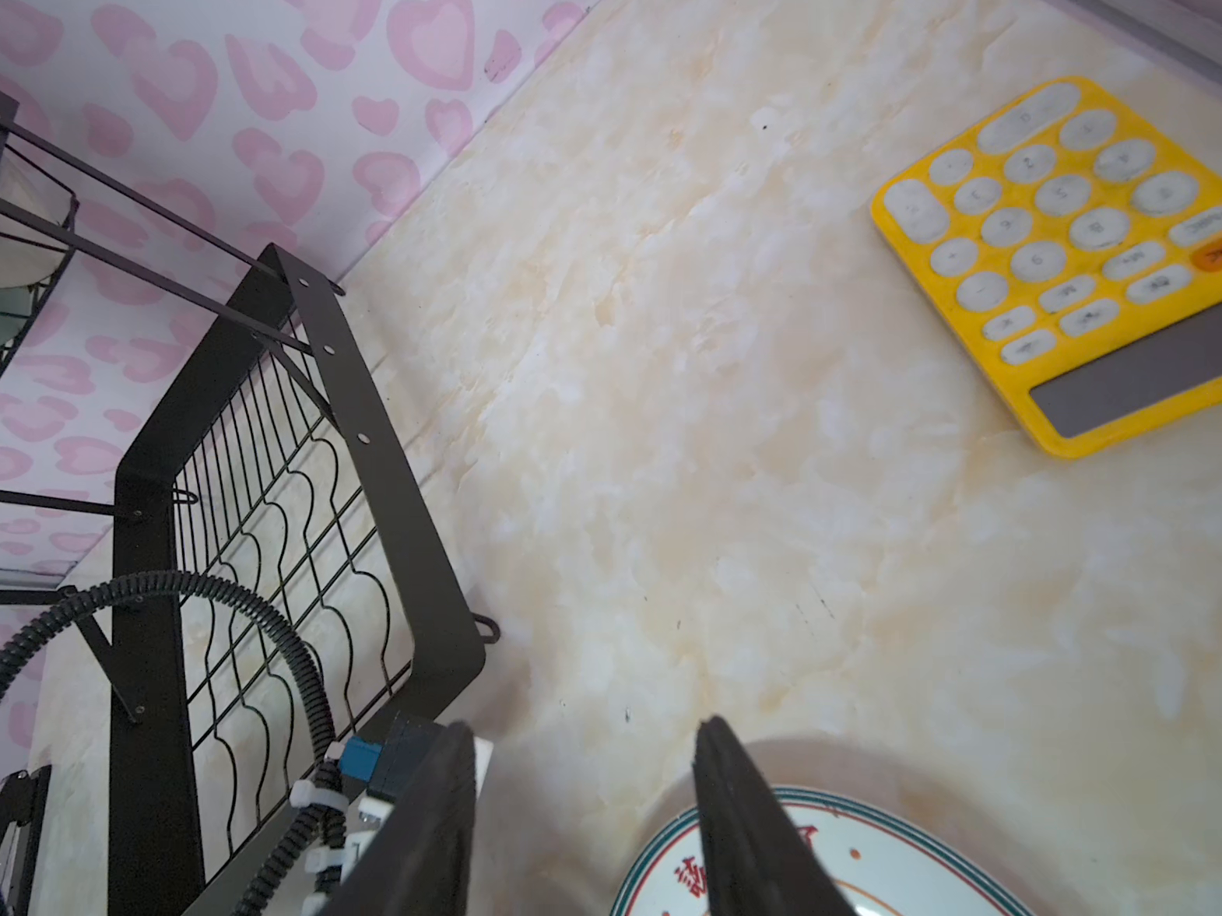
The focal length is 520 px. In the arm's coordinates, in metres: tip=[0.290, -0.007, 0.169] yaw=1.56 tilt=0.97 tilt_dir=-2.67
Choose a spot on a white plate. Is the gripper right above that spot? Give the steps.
White plate: pixel (897, 872)
Going straight down, the gripper lands at: (782, 696)
Gap right in the image: about 0.034 m
Gap up in the image: about -0.050 m
Image right, in the arm's axes = (cos(yaw), sin(yaw)) = (cos(1.56), sin(1.56)) = (0.011, 1.000)
Image up, in the arm's axes = (-sin(yaw), cos(yaw)) = (-1.000, 0.011)
Move = gap right * image right + gap up * image up = 0.034 * (0.011, 1.000) + (-0.050) * (-1.000, 0.011) = (0.050, 0.033) m
Goal = tip + move = (0.290, -0.007) + (0.050, 0.033) = (0.340, 0.026) m
Length of the move = sqrt(0.050^2 + 0.033^2) = 0.060 m
Lined up (within 0.02 m)? 0.060 >= 0.02, so no
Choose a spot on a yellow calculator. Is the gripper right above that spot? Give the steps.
Yellow calculator: pixel (1125, 292)
Going straight down, the gripper lands at: (782, 696)
Gap right in the image: about 0.136 m
Gap up in the image: about 0.126 m
Image right, in the arm's axes = (cos(yaw), sin(yaw)) = (cos(1.56), sin(1.56)) = (0.011, 1.000)
Image up, in the arm's axes = (-sin(yaw), cos(yaw)) = (-1.000, 0.011)
Move = gap right * image right + gap up * image up = 0.136 * (0.011, 1.000) + 0.126 * (-1.000, 0.011) = (-0.125, 0.137) m
Goal = tip + move = (0.290, -0.007) + (-0.125, 0.137) = (0.165, 0.130) m
Length of the move = sqrt((-0.125)^2 + 0.137^2) = 0.185 m
Lined up (within 0.02 m)? 0.185 >= 0.02, so no
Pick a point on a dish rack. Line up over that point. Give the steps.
Dish rack: pixel (269, 493)
Going straight down, the gripper lands at: (782, 696)
Gap right in the image: about -0.402 m
Gap up in the image: about 0.141 m
Image right, in the arm's axes = (cos(yaw), sin(yaw)) = (cos(1.56), sin(1.56)) = (0.011, 1.000)
Image up, in the arm's axes = (-sin(yaw), cos(yaw)) = (-1.000, 0.011)
Move = gap right * image right + gap up * image up = -0.402 * (0.011, 1.000) + 0.141 * (-1.000, 0.011) = (-0.145, -0.400) m
Goal = tip + move = (0.290, -0.007) + (-0.145, -0.400) = (0.145, -0.407) m
Length of the move = sqrt((-0.145)^2 + (-0.400)^2) = 0.425 m
Lined up already (within 0.02 m)? 0.425 >= 0.02, so no
